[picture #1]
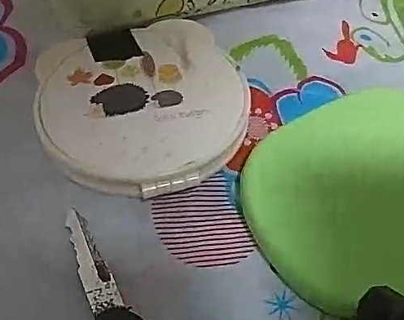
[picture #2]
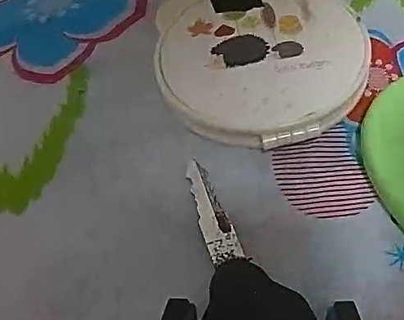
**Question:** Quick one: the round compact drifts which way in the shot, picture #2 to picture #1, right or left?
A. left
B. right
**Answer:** A.

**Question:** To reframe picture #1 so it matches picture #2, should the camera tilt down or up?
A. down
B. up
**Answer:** A.

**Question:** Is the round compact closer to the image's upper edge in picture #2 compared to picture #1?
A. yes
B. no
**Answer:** A.

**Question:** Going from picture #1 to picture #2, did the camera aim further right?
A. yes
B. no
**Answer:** B.

